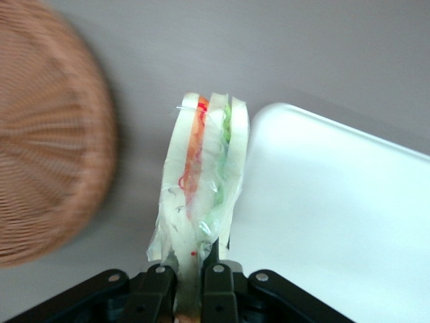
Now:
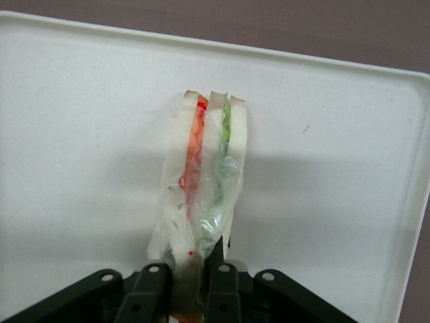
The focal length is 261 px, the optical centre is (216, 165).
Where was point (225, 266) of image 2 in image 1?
on the gripper
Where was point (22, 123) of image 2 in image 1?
[269, 166]
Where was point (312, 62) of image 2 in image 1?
out of view
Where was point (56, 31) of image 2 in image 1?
[311, 117]
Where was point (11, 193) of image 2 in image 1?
[246, 206]
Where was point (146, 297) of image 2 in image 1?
on the gripper
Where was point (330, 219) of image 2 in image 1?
out of view
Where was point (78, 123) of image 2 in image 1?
[302, 174]
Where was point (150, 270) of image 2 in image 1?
on the gripper
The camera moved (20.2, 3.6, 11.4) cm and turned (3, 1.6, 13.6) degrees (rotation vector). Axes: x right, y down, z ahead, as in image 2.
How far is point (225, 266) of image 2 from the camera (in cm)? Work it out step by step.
Match in image 1: it moves with the camera, so can't triangulate
Estimated depth: about 11.8 cm
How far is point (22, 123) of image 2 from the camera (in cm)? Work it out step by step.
Match in image 1: (269, 166)
Lens distortion: small
Corrected for the turn = (269, 166) rotated by (-3, -1.6, -13.6) degrees = (262, 168)
Shift in x = 262 - 22 = 240 px
Pixels from centre = 262 - 216 = 46 px
Depth = (focal length * move right - pixels from centre * move ahead) / shift = (261 * 20.2 - 46 * 11.4) / 240 = (5272.2 - 524.4) / 240 = 4747.8 / 240 = 19.8 cm
